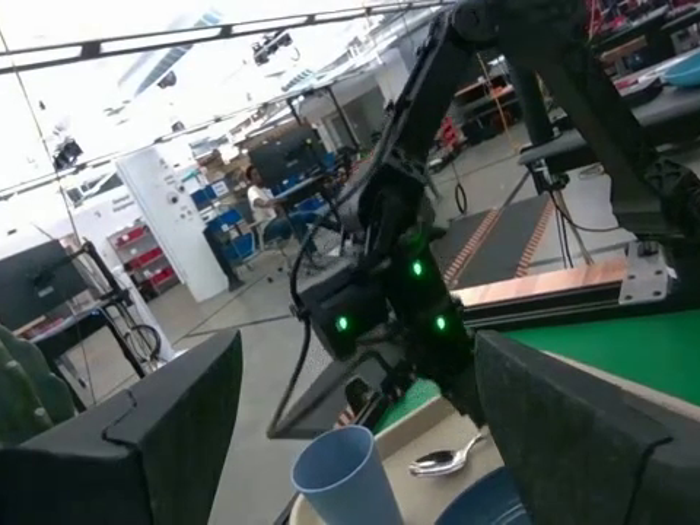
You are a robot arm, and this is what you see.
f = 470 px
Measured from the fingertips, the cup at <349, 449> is 17.0 inches away.
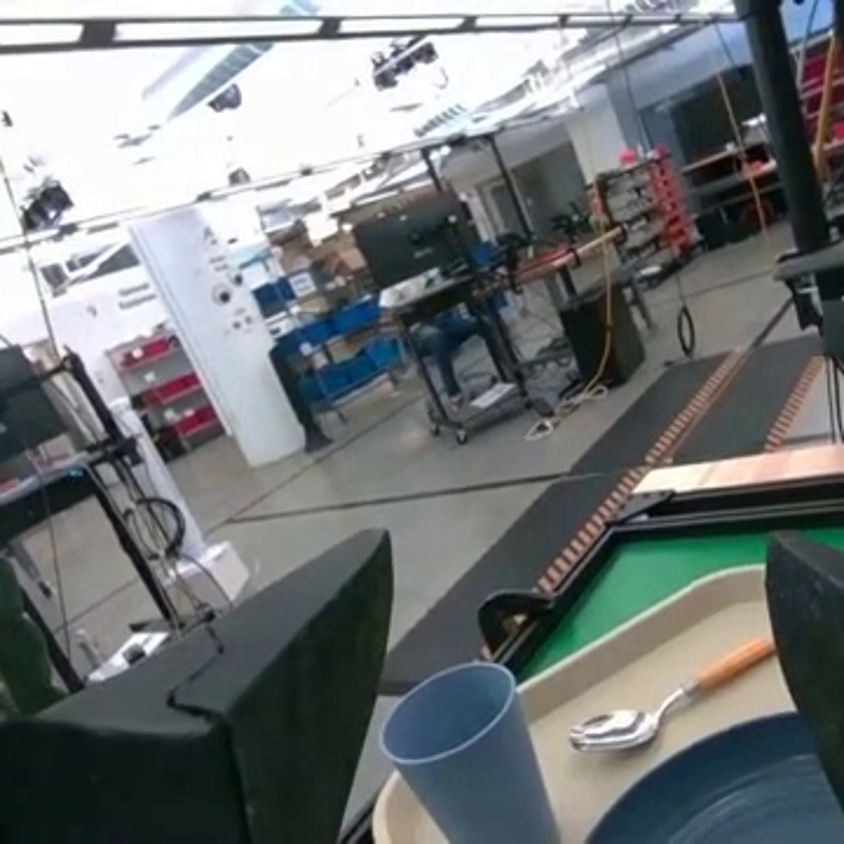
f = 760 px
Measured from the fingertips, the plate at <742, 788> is 16.8 inches away.
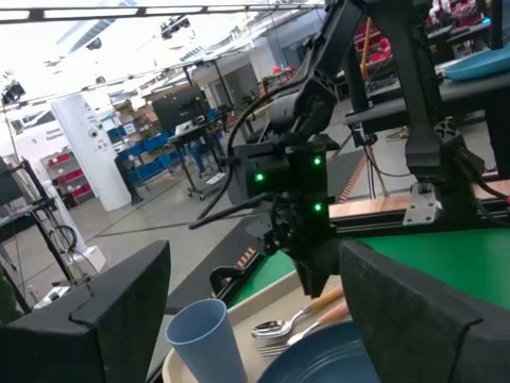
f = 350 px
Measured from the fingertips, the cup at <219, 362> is 14.8 inches away.
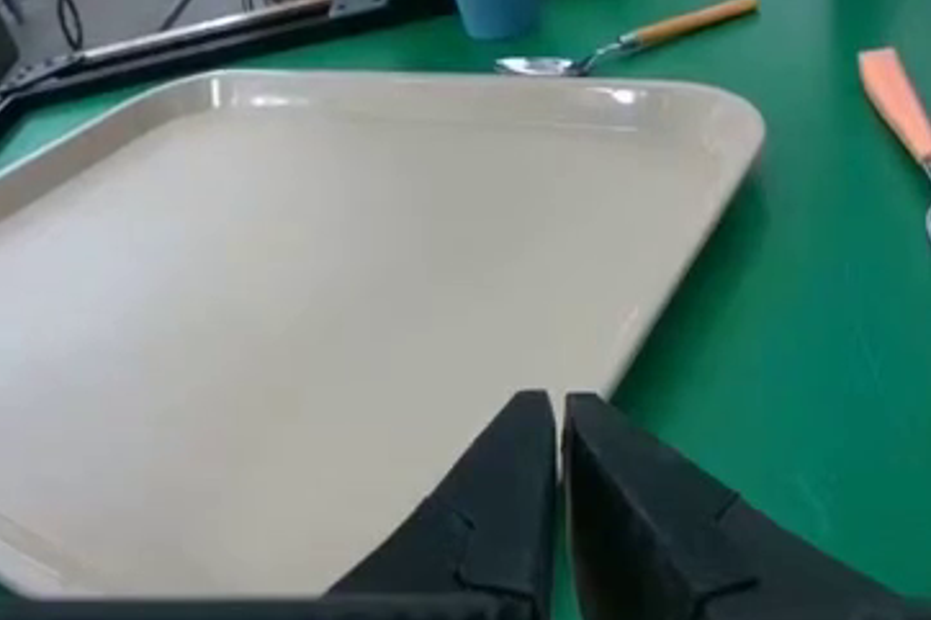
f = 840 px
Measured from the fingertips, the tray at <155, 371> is 10.6 inches away.
